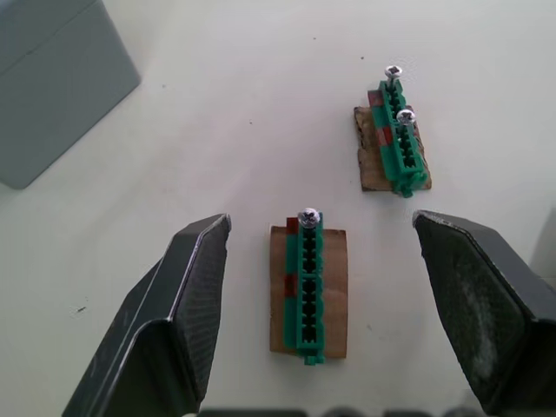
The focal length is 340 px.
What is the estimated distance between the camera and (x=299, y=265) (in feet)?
0.370

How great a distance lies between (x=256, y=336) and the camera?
0.117 meters

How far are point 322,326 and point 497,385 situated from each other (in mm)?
50

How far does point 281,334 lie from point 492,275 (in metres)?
0.069

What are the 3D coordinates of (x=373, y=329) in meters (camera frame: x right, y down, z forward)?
(0.033, 0.043, 0.116)

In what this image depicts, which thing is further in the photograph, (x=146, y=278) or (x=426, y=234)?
(x=426, y=234)

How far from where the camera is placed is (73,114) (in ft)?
0.456

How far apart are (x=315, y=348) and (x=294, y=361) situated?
15 mm

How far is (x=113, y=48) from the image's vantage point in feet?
0.444

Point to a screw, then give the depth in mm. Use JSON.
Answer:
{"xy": [308, 215], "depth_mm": 119}

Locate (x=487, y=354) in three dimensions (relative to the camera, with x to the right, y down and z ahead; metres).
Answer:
(0.041, 0.029, 0.065)

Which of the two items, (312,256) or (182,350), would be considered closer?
(182,350)

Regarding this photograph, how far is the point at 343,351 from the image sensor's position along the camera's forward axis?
4.27 inches

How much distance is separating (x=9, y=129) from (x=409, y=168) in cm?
14.7

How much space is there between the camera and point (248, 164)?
0.479ft

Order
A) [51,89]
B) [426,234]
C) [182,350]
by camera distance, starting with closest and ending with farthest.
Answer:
[182,350]
[426,234]
[51,89]

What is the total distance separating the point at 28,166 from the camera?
0.137 meters

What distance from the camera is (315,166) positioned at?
146 mm
